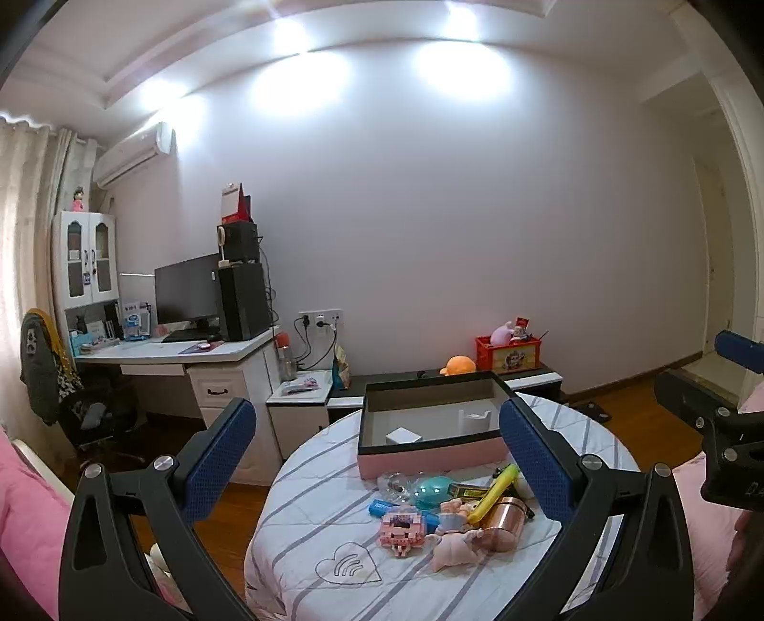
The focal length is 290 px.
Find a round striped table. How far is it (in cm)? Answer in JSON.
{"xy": [306, 530], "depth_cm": 27.8}
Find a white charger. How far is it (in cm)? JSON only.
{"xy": [404, 436], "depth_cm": 44.7}
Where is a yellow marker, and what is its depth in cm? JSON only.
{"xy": [494, 492], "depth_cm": 26.7}
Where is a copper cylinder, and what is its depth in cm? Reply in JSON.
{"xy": [502, 521], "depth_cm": 22.6}
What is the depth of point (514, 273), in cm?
153.4
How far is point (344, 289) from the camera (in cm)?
158.2
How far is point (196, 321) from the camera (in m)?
1.552
